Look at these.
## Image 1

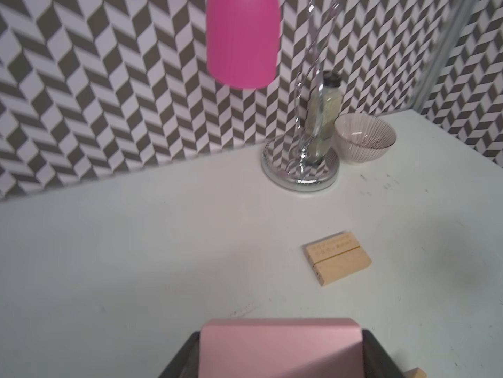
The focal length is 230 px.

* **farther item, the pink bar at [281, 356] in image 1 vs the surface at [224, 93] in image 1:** the surface at [224, 93] in image 1
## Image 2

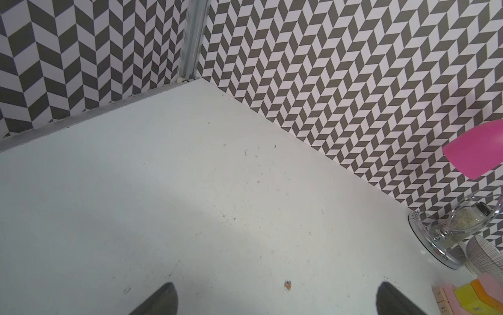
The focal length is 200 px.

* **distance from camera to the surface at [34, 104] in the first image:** 35.7 centimetres
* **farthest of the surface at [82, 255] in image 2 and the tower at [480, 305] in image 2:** the tower at [480, 305] in image 2
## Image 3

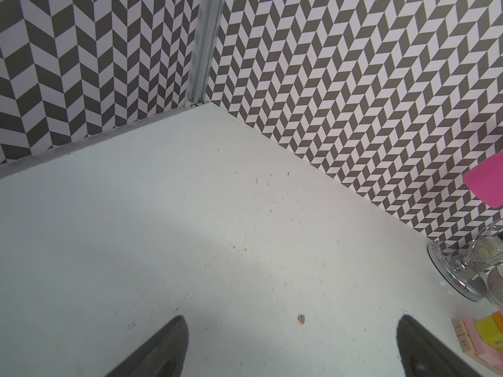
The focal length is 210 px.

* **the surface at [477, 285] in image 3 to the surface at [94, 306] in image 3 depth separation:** 20.3 centimetres
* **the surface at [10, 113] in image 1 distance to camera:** 35.3 centimetres
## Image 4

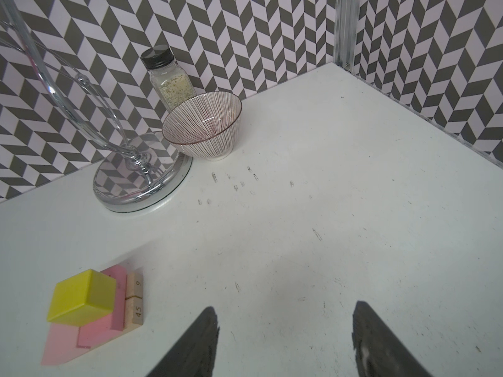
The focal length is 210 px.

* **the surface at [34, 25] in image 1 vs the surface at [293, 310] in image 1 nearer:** the surface at [293, 310] in image 1
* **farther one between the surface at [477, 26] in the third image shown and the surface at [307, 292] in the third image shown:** the surface at [477, 26] in the third image shown
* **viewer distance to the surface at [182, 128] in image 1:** 46.0 centimetres
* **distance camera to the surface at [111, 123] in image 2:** 31.8 centimetres
